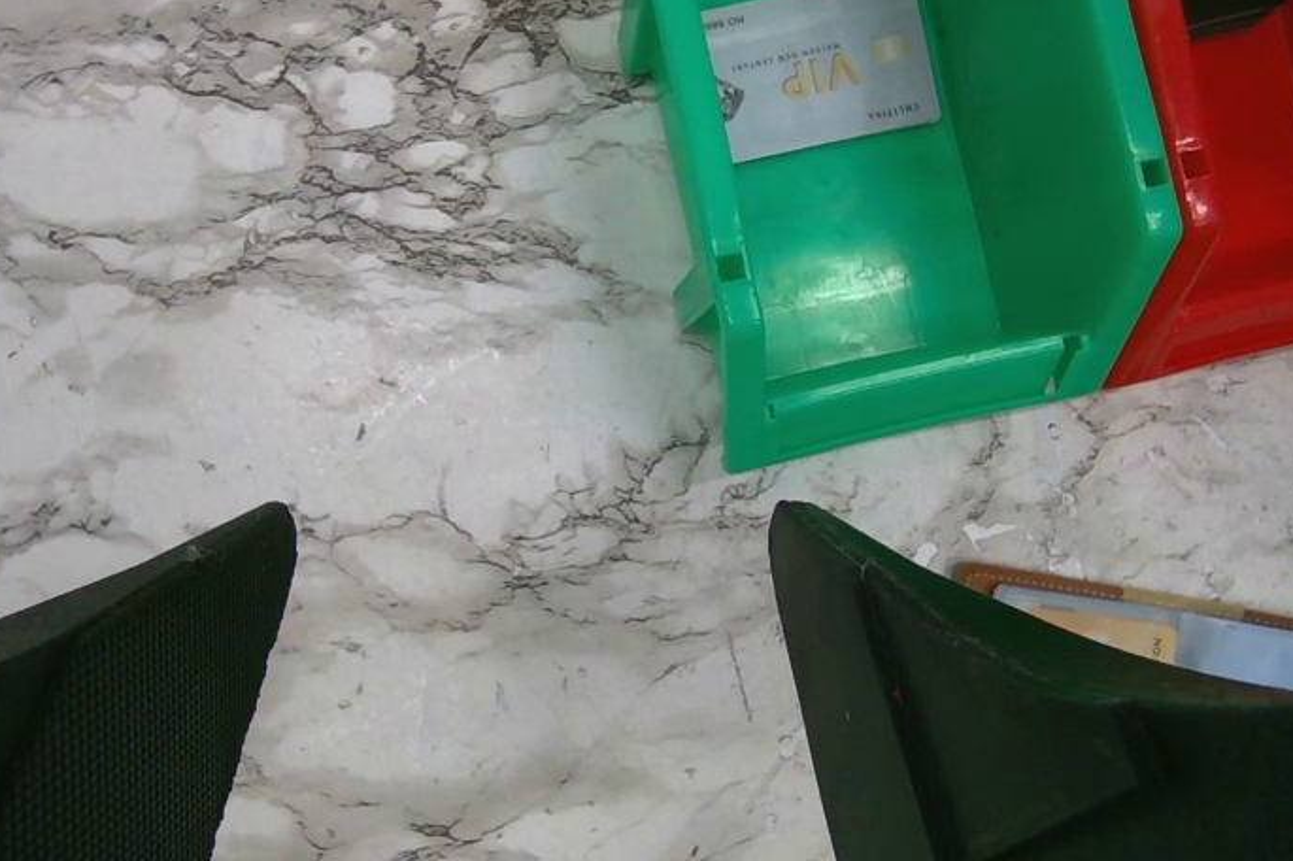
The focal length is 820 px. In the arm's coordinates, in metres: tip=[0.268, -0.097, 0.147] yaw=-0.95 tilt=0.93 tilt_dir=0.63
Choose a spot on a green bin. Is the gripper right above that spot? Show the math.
Green bin: pixel (933, 252)
Going straight down, the gripper lands at: (551, 491)
Gap right in the image ≈ 0.133 m
Gap up in the image ≈ 0.082 m
Image right, in the arm's axes = (cos(yaw), sin(yaw)) = (cos(-0.95), sin(-0.95)) = (0.582, -0.813)
Image up, in the arm's axes = (-sin(yaw), cos(yaw)) = (0.813, 0.582)
Move = gap right × image right + gap up × image up = 0.133 × (0.582, -0.813) + 0.082 × (0.813, 0.582) = (0.144, -0.060) m
Target = tip + move = (0.268, -0.097) + (0.144, -0.060) = (0.412, -0.157) m
Length of the move = √(0.144² + (-0.060)²) = 0.156 m
Lined up (within 0.02 m)? 0.156 ≥ 0.02, so no
